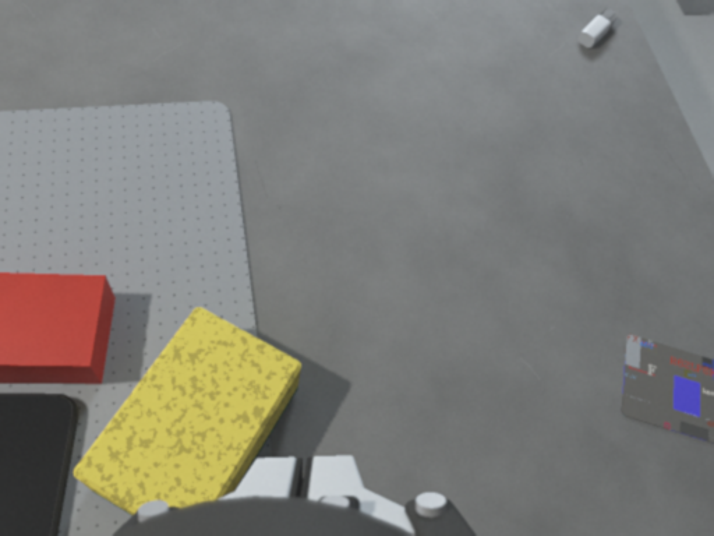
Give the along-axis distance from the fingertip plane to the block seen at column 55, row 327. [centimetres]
21 centimetres or so.
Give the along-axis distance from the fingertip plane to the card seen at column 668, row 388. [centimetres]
26 centimetres or so.
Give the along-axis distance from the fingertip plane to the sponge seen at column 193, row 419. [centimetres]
18 centimetres or so.
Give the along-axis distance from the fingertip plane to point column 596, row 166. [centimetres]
36 centimetres or so.
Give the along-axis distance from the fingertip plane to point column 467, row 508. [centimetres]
20 centimetres or so.
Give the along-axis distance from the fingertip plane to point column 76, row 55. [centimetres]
36 centimetres or so.
